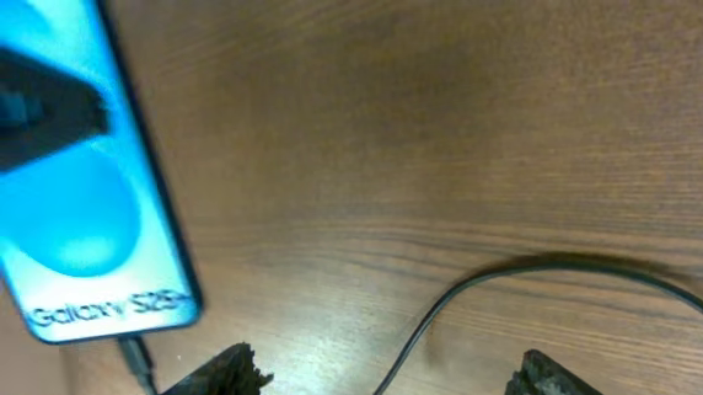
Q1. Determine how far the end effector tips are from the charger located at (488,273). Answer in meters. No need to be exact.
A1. 0.14

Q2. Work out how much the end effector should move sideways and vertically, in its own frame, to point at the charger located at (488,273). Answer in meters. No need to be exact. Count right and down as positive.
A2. [0.06, 0.05]

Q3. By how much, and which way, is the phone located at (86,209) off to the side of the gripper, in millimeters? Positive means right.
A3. -113

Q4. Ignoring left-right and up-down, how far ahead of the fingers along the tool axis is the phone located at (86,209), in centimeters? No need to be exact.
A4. 6

